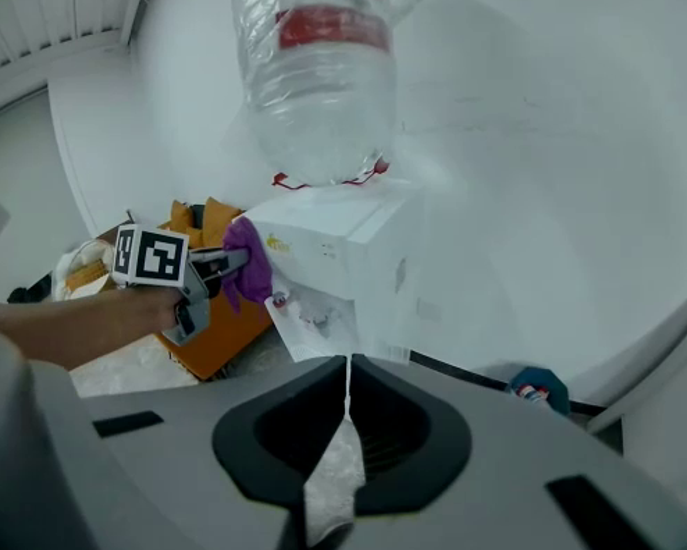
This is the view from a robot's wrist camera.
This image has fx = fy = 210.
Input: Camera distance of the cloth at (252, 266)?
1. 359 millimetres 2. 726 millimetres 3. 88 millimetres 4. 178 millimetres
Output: 1
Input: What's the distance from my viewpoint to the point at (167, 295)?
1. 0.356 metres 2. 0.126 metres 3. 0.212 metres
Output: 3
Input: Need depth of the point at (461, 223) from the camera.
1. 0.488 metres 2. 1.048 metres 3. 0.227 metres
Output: 1
